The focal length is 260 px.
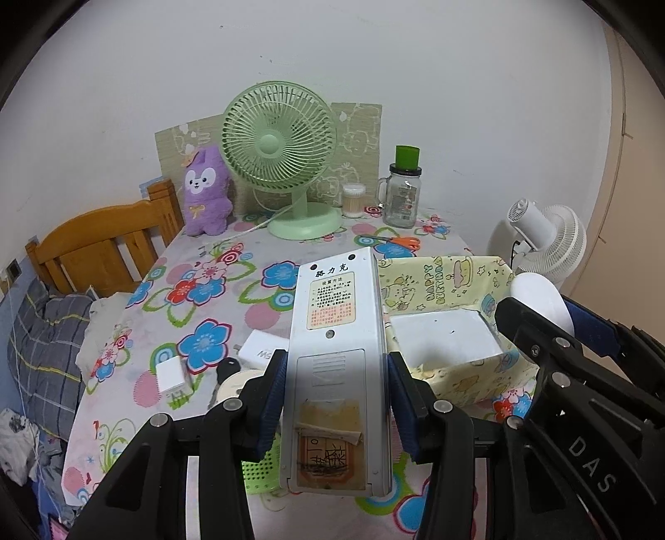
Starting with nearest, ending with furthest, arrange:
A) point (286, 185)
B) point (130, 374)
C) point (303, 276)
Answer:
point (303, 276)
point (130, 374)
point (286, 185)

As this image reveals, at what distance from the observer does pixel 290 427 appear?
9.3 cm

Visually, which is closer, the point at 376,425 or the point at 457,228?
the point at 376,425

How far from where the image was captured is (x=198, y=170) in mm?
498

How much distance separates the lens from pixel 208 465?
4.9 centimetres

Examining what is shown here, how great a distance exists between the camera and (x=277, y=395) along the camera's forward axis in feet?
0.30

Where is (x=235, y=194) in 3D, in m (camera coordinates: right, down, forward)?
(-0.265, -0.257, 0.612)

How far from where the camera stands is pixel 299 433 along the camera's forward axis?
0.09 meters

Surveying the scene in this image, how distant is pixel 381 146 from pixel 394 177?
14.2cm

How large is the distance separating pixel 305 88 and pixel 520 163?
2.354 feet

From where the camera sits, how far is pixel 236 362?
0.959ft

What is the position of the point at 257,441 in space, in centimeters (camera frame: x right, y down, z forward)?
(-2.4, 4.6, 6.6)

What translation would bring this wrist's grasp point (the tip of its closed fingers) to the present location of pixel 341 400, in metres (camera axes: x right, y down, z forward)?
(0.002, 0.008, -0.037)

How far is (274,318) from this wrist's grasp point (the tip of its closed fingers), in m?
0.24

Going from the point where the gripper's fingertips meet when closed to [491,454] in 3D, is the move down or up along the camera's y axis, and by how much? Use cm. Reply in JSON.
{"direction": "down", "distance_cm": 1.9}

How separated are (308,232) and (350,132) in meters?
0.29

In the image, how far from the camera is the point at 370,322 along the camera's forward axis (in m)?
0.11

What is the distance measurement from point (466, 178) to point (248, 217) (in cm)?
63.2

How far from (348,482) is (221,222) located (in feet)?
1.97

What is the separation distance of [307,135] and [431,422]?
41.0 centimetres

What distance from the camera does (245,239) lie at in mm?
535

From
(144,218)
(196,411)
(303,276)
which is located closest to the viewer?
(303,276)

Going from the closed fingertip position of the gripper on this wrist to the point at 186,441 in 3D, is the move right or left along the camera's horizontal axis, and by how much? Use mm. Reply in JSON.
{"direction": "left", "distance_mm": 48}

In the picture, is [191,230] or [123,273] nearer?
[191,230]

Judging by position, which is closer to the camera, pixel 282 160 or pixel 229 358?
pixel 229 358

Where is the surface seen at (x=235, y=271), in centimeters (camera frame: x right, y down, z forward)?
(-18.2, -3.5, 44.4)

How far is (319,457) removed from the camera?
0.273 feet
